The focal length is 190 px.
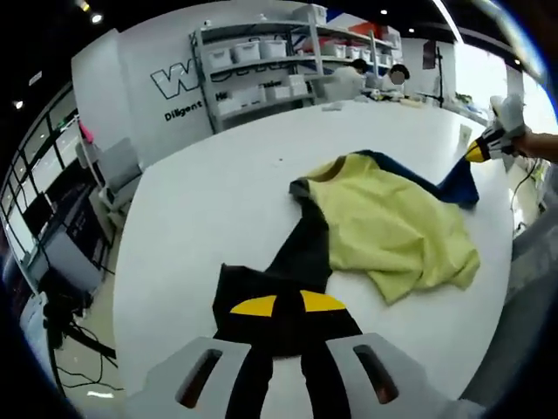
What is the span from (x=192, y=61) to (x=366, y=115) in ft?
7.80

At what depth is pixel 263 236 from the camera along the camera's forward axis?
287 millimetres

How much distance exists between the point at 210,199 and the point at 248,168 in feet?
0.46

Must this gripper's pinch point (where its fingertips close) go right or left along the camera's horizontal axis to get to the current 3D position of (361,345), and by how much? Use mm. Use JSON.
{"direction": "right", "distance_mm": 32}

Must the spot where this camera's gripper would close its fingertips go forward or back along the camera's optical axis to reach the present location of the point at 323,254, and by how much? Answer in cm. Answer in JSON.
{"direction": "forward", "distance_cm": 10.0}

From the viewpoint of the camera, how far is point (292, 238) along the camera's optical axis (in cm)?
24.3

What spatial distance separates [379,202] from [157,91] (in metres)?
2.68

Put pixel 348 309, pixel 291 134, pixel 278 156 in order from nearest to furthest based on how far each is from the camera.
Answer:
pixel 348 309 → pixel 278 156 → pixel 291 134

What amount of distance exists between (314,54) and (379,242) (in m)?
2.69

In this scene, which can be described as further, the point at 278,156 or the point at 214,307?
the point at 278,156

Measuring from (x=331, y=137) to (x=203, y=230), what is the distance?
48.7cm

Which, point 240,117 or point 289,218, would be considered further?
point 240,117

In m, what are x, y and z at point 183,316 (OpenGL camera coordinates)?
(-0.133, -0.144, -0.193)

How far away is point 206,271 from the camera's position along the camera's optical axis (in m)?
0.25

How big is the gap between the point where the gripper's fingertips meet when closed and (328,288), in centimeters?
10.7

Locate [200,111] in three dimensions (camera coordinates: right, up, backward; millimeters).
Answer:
(-1112, 1332, -2098)

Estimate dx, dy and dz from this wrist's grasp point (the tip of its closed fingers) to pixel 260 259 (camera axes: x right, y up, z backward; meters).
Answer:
(-0.029, -0.021, -0.129)

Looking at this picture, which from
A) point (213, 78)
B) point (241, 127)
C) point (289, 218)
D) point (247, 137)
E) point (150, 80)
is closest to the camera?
point (289, 218)

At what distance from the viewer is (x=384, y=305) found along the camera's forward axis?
16.8cm

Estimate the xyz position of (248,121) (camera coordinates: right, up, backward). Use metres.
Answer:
(-0.470, 1.222, -2.365)

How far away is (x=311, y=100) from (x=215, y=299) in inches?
123.00

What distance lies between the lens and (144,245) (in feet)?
1.02

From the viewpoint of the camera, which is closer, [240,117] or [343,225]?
[343,225]

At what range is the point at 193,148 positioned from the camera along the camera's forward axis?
77.7cm

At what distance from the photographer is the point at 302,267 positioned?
0.22 m

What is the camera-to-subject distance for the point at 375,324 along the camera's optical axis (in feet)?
0.51

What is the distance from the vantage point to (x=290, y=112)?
1007mm
